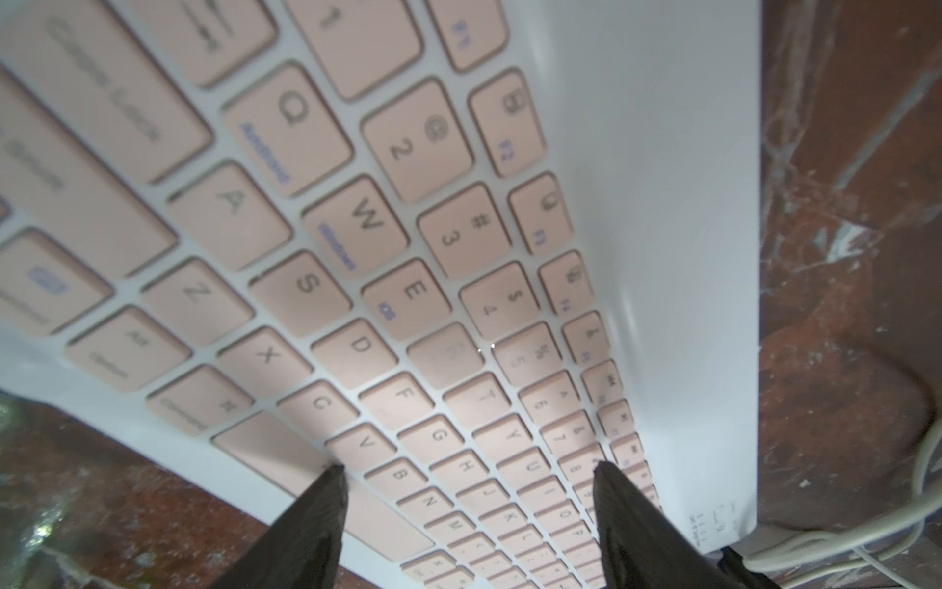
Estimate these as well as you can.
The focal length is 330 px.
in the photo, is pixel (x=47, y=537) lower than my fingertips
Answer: yes
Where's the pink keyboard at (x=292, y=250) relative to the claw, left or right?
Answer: left
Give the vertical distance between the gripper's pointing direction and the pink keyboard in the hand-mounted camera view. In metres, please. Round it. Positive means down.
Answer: -0.07
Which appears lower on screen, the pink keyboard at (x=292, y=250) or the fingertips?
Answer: the fingertips
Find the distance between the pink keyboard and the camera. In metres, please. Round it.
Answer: 0.06
